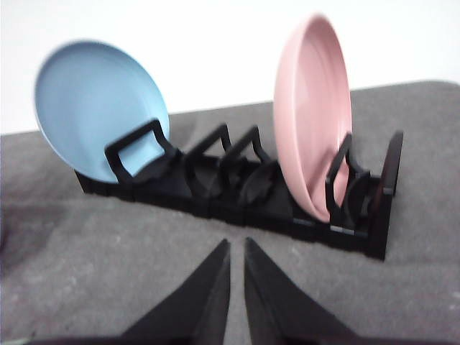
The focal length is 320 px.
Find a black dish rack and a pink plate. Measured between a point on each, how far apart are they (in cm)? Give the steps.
Black dish rack: at (231, 188), depth ≈ 37.1 cm
Pink plate: at (312, 104), depth ≈ 34.8 cm
Gap in the image plane ≈ 12.6 cm
Depth gap = 37.1 - 34.8 = 2.3 cm
Total distance = √(gap in the image plane² + depth gap²) = √(12.6² + 2.3²) = 12.8 cm
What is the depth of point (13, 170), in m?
0.567
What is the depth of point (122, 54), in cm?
47.8
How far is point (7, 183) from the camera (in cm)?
52.7
